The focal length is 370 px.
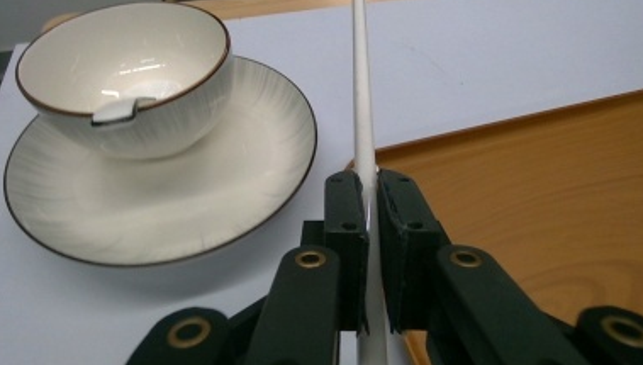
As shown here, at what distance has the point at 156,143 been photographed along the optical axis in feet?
0.668

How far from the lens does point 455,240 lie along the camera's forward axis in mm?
218

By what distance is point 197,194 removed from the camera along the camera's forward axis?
23.2cm

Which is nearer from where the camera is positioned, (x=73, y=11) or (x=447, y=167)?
(x=447, y=167)

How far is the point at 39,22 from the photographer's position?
115.3 cm

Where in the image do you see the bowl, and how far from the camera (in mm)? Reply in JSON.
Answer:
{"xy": [126, 73], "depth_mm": 251}

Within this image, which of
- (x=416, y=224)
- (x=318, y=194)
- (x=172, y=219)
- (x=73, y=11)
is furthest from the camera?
(x=73, y=11)

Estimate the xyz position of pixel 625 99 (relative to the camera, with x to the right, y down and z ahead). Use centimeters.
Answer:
(25.3, -6.9, 29.8)

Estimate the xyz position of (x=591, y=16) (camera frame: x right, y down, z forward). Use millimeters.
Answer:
(306, -188, 406)

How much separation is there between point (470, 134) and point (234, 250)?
0.597ft

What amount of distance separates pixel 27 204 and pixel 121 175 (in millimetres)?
50

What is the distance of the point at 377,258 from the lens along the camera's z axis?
0.092m

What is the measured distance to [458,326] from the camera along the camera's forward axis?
0.062 meters

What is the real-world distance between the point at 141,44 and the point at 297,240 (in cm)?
16.9

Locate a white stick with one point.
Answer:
(360, 78)

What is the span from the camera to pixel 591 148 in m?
0.270

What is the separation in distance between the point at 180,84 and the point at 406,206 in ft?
0.735

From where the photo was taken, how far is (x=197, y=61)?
25.2cm

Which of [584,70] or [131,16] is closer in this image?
[131,16]
